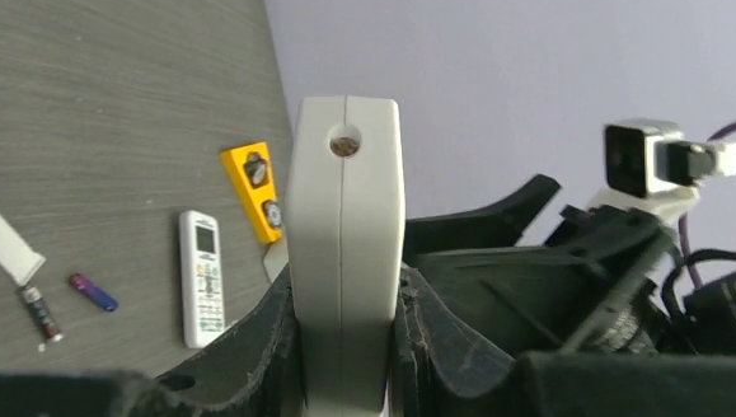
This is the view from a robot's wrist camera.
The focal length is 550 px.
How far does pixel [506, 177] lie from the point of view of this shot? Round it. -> About 33 inches
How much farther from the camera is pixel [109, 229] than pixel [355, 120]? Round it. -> About 14 inches
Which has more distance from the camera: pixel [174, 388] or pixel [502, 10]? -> Pixel [502, 10]
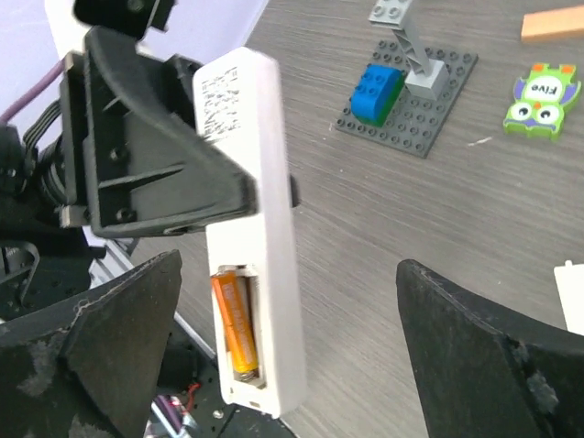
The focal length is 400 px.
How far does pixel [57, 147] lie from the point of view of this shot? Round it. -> About 9 inches
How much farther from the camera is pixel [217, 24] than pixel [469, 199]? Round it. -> About 11 inches
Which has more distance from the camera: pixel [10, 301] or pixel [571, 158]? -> Pixel [571, 158]
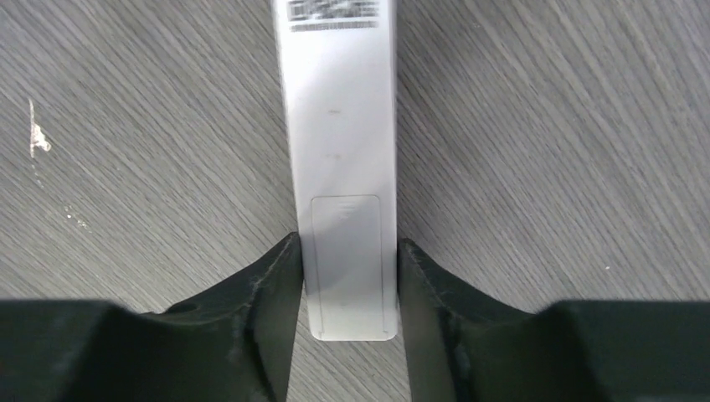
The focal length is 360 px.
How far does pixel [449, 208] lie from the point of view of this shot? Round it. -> About 6 inches
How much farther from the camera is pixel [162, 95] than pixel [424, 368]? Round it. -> About 2 inches
